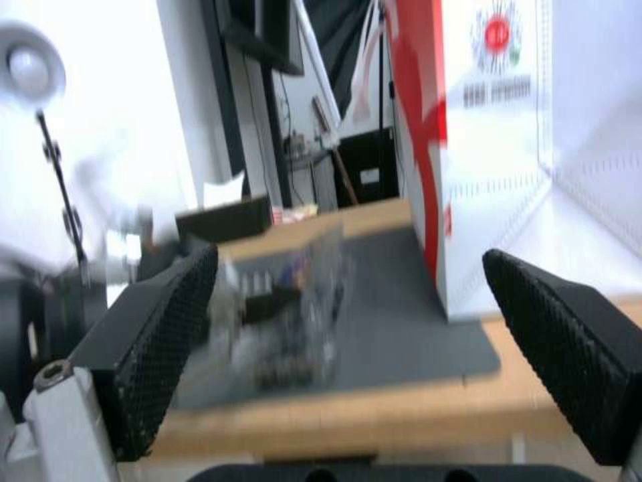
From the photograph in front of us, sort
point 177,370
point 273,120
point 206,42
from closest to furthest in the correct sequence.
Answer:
point 177,370, point 206,42, point 273,120

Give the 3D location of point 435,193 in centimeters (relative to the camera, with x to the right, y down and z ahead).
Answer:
(11.1, -3.6, 31.9)

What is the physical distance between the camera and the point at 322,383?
0.288 m

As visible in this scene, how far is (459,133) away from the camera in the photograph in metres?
0.289

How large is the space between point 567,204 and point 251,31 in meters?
0.976

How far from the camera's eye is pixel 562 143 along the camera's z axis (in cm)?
28.2

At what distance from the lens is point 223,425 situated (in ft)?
0.894

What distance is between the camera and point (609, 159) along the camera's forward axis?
0.913ft

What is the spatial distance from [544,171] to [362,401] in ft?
0.724

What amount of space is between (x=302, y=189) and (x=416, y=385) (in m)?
1.720

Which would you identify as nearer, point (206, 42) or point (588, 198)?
point (588, 198)

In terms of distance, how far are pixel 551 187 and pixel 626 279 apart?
0.096 meters

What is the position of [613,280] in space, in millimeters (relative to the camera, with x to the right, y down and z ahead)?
(267, 26, 297)

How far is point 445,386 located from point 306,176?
5.693ft

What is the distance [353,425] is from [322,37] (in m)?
1.357

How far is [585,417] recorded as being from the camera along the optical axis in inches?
3.08

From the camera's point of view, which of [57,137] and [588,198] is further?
[57,137]

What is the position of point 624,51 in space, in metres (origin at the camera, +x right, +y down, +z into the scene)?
(0.243, -0.116, 0.260)

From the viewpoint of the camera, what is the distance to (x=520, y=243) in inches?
11.83

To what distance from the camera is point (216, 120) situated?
106.6 cm

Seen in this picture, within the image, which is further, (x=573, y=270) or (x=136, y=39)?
(x=136, y=39)

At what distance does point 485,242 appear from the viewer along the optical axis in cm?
30.3

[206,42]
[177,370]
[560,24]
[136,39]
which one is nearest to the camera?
[177,370]
